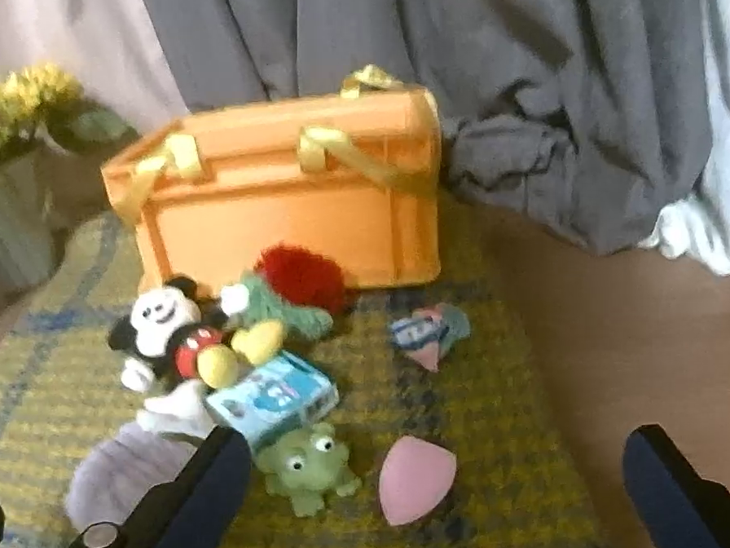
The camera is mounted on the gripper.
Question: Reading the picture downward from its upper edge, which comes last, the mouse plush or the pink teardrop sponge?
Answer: the pink teardrop sponge

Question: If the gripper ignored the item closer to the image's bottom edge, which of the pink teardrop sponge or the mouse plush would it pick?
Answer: the mouse plush

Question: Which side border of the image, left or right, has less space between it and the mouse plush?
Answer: left

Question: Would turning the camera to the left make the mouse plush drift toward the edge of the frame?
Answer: no

